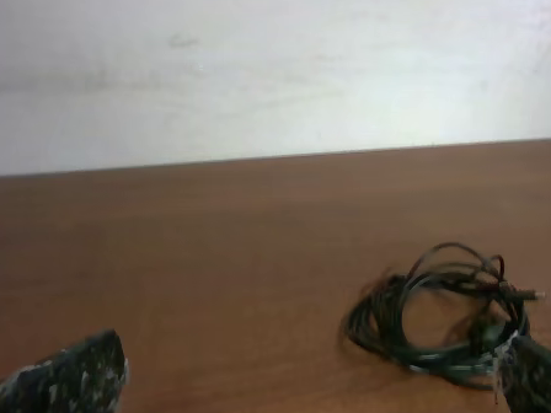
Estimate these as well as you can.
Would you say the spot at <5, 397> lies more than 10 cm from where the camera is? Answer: no
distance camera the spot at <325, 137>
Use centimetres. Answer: 62.8 cm
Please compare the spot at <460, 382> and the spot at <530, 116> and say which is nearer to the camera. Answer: the spot at <460, 382>
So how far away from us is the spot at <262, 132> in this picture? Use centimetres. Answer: 61.7 cm
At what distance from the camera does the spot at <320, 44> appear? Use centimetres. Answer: 56.2 cm
